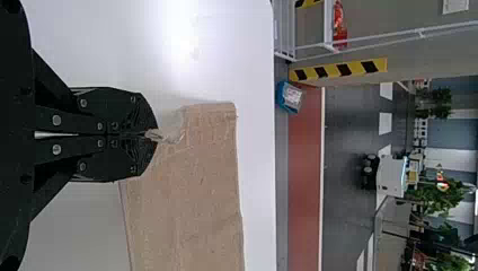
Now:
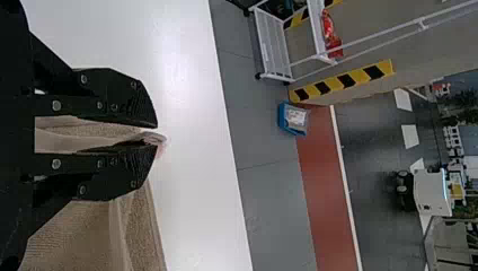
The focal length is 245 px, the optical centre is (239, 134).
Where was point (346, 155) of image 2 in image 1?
[328, 134]
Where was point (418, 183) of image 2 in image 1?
[382, 167]
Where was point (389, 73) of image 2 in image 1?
[382, 70]
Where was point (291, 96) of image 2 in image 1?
[290, 75]
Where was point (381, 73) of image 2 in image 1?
[375, 69]
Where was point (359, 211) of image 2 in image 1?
[328, 185]
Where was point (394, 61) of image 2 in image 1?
[389, 60]
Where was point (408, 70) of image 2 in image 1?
[399, 70]
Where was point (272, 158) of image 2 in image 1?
hidden
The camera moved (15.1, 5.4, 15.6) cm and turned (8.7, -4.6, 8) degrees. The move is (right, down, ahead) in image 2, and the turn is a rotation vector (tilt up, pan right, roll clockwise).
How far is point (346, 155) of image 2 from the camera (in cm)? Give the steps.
Match in image 1: (328, 134)
Lens distortion: small
Corrected for the turn = (328, 134) rotated by (-8.7, 4.6, -8) degrees = (354, 158)
Disparity in x = 354 - 346 = 8 px, too small to triangulate
Estimated depth ≈ 287.0 cm
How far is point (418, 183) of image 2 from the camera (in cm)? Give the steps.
Match in image 1: (382, 167)
Lens distortion: small
Corrected for the turn = (382, 167) rotated by (-8.7, 4.6, -8) degrees = (420, 185)
Disparity in x = 420 - 418 = 2 px, too small to triangulate
Estimated depth ≈ 402.8 cm
